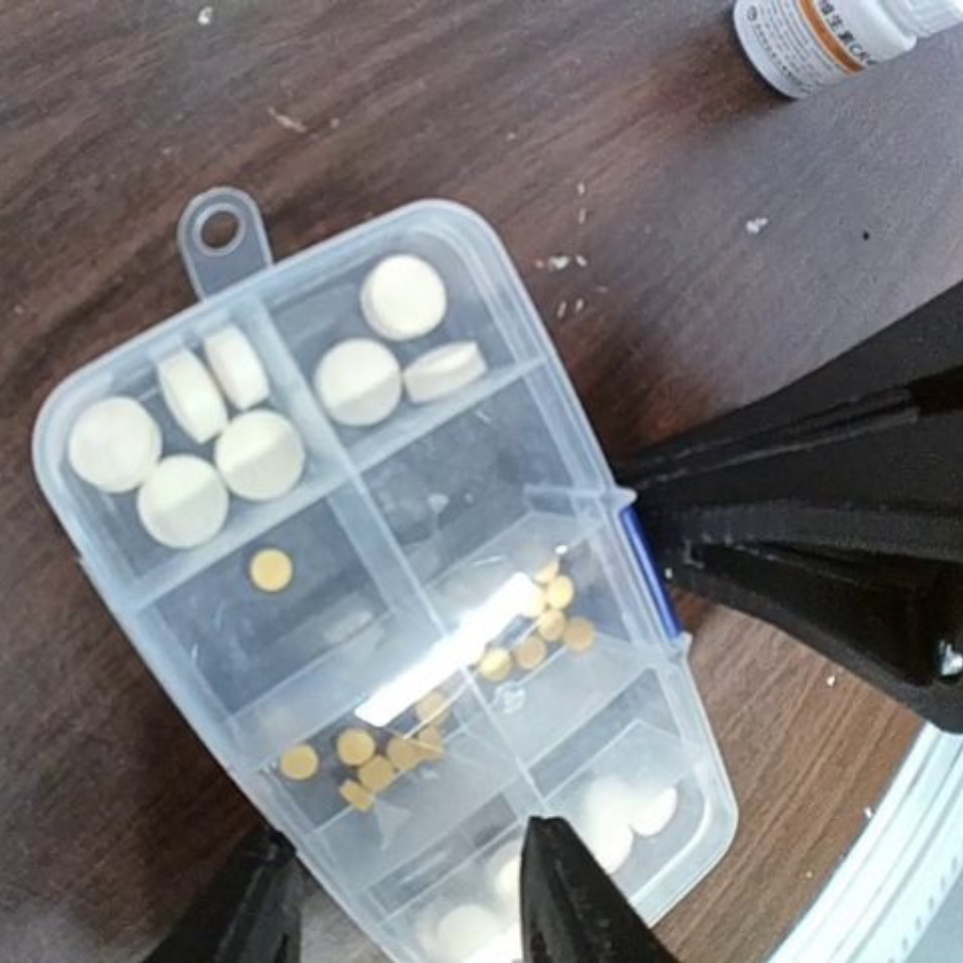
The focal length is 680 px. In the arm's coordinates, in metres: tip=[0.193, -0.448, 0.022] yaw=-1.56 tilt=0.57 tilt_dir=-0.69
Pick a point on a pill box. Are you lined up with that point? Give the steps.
Pill box: pixel (452, 667)
Spot straight below the gripper: (412, 850)
Gap right in the image ≈ 0.005 m
Gap up in the image ≈ 0.029 m
Image right, in the arm's axes = (cos(yaw), sin(yaw)) = (cos(-1.56), sin(-1.56)) = (0.011, -1.000)
Image up, in the arm's axes = (-sin(yaw), cos(yaw)) = (1.000, 0.011)
Move = gap right * image right + gap up * image up = 0.005 * (0.011, -1.000) + 0.029 * (1.000, 0.011) = (0.029, -0.005) m
Goal = tip + move = (0.193, -0.448) + (0.029, -0.005) = (0.222, -0.453) m
Length of the move = sqrt(0.029^2 + (-0.005)^2) = 0.029 m
Lined up (within 0.02 m)? 0.029 >= 0.02, so no
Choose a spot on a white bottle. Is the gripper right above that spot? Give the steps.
White bottle: pixel (803, 45)
Spot straight below the gripper: (412, 850)
Gap right in the image ≈ 0.100 m
Gap up in the image ≈ 0.166 m
Image right, in the arm's axes = (cos(yaw), sin(yaw)) = (cos(-1.56), sin(-1.56)) = (0.011, -1.000)
Image up, in the arm's axes = (-sin(yaw), cos(yaw)) = (1.000, 0.011)
Move = gap right * image right + gap up * image up = 0.100 * (0.011, -1.000) + 0.166 * (1.000, 0.011) = (0.167, -0.098) m
Goal = tip + move = (0.193, -0.448) + (0.167, -0.098) = (0.360, -0.546) m
Length of the move = sqrt(0.167^2 + (-0.098)^2) = 0.194 m
Lined up (within 0.02 m)? 0.194 >= 0.02, so no
